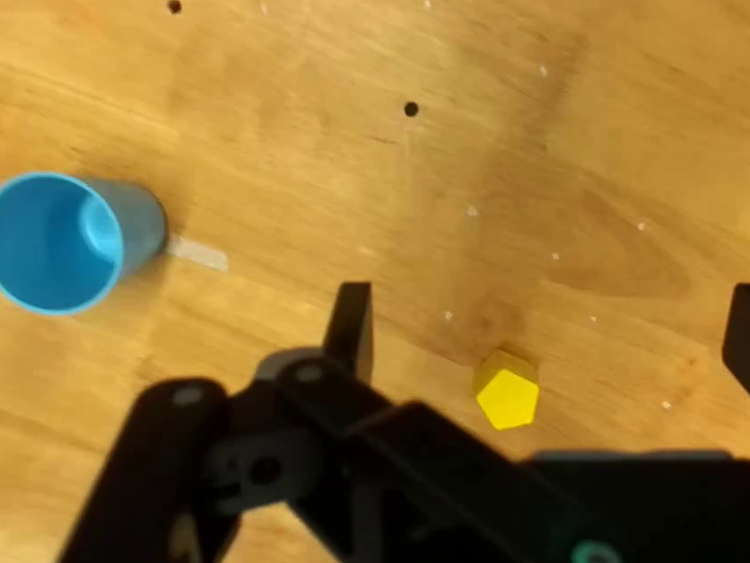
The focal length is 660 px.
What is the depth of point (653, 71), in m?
0.410
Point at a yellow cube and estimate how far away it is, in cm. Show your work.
Pixel: (508, 399)
Endpoints: (501, 348), (512, 428)
Span in pixels = √((512 - 501)² + (428 - 348)²) = 81 px
Real span ≈ 5.2 cm
Depth = focal length · real span / span in pixels = 660 · 5.2 / 81 = 42.4 cm
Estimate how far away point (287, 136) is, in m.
0.424
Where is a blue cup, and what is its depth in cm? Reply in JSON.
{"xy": [140, 221], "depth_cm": 38.9}
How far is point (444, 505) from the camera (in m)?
0.078
